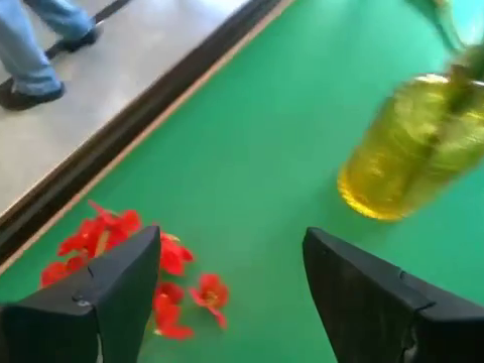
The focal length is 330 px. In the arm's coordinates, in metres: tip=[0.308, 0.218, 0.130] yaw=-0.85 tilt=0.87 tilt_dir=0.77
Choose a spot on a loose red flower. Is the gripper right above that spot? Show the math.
Loose red flower: pixel (210, 292)
Spot straight below the gripper: (229, 311)
Offset right in the image ~ -0.014 m
Offset up in the image ~ 0.013 m
Image right, in the arm's axes = (cos(yaw), sin(yaw)) = (cos(-0.85), sin(-0.85)) = (0.660, -0.751)
Image up, in the arm's axes = (-sin(yaw), cos(yaw)) = (0.751, 0.660)
Move = offset right * image right + offset up * image up = -0.014 * (0.660, -0.751) + 0.013 * (0.751, 0.660) = (0.001, 0.019) m
Goal = tip + move = (0.308, 0.218) + (0.001, 0.019) = (0.309, 0.237) m
Length of the move = sqrt(0.001**2 + 0.019**2) = 0.019 m
Lined up (within 0.02 m)? 0.019 < 0.02, so yes
